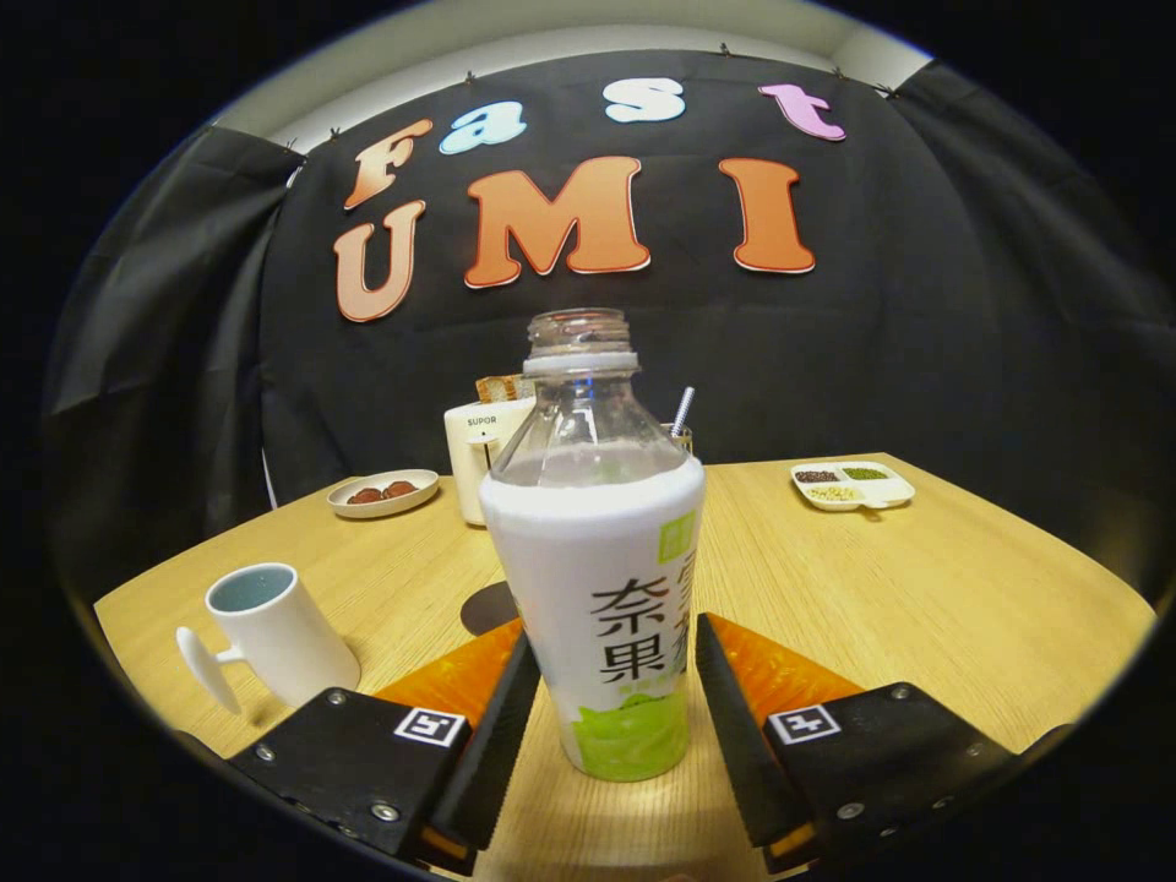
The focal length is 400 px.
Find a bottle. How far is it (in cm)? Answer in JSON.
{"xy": [597, 575], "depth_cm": 8.9}
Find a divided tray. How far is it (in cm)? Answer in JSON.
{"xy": [854, 484], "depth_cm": 43.7}
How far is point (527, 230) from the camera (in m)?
0.60
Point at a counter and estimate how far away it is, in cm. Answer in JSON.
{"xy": [929, 602], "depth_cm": 23.2}
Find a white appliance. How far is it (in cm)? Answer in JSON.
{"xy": [478, 457], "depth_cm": 43.8}
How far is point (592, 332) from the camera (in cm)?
9.7
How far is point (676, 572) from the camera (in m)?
0.10
